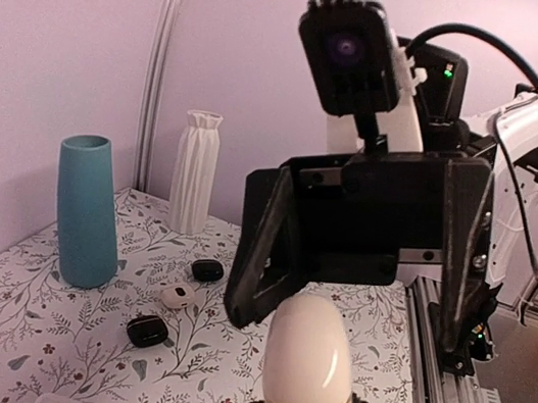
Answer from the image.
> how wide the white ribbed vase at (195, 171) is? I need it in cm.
7.7 cm
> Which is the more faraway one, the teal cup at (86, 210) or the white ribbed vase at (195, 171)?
the white ribbed vase
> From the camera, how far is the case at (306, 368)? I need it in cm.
7.4 cm
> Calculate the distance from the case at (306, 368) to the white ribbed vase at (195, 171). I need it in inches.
23.6 in
